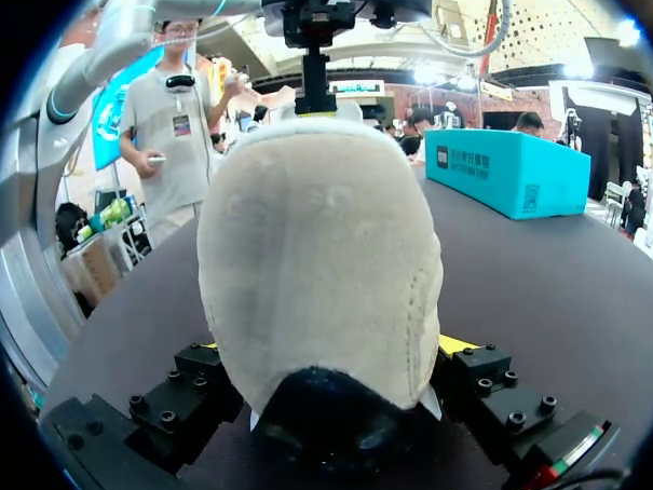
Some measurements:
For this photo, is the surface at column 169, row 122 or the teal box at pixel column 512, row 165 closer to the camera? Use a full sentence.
Of the surface at column 169, row 122 and the teal box at pixel column 512, row 165, the camera is closer to the teal box at pixel column 512, row 165.

